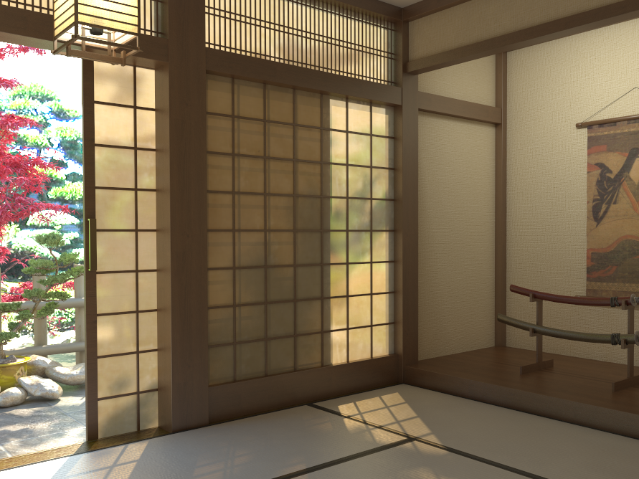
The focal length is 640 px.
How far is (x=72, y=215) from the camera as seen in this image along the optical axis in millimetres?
9592

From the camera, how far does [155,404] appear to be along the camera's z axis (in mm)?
3946

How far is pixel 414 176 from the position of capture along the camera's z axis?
5.21m

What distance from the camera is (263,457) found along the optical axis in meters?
3.37

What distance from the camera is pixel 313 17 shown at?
4628 millimetres

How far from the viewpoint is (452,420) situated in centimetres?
406

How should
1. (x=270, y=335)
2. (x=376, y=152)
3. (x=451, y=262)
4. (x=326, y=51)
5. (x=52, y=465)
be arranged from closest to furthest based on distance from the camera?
1. (x=52, y=465)
2. (x=270, y=335)
3. (x=326, y=51)
4. (x=376, y=152)
5. (x=451, y=262)

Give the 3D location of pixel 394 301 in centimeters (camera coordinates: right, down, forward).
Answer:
(61, 50, 518)

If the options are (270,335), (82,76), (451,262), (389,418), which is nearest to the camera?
(82,76)

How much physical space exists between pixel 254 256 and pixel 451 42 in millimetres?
2206

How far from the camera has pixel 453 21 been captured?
15.8 ft

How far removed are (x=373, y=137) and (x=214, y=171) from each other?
148 cm

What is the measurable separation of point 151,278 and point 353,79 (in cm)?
210

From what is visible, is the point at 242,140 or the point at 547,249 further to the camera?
the point at 547,249

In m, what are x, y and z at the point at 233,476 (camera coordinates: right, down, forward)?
(-0.42, 1.17, 3.10)

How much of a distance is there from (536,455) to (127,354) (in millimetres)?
2408

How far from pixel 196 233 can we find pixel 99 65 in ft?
3.73

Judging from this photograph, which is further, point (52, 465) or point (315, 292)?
point (315, 292)

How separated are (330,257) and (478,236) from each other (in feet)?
5.92

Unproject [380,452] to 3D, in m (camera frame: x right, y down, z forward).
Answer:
(0.33, 1.16, 3.45)

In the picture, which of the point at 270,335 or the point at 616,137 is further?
the point at 616,137

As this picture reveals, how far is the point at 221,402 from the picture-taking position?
4.08 metres

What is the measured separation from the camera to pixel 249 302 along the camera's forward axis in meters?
4.28
